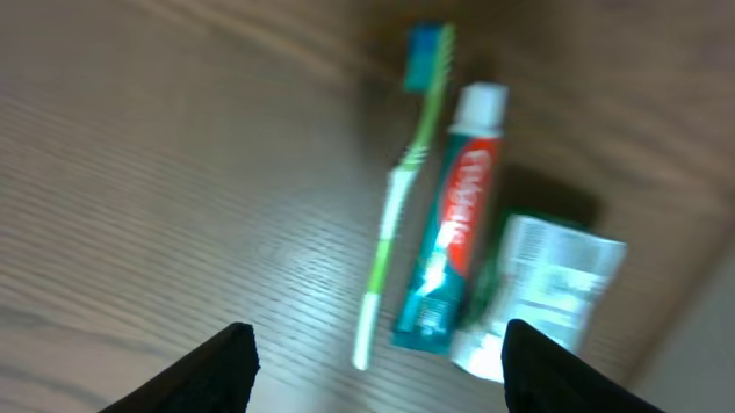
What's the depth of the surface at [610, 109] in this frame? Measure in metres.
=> 0.188 metres.
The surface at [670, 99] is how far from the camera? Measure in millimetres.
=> 186 millimetres.
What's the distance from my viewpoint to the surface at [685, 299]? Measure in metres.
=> 0.207 metres.
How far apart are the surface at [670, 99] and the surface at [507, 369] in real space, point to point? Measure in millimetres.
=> 177 millimetres.
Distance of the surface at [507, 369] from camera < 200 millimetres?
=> Yep.
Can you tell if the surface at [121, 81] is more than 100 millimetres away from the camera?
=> Yep.
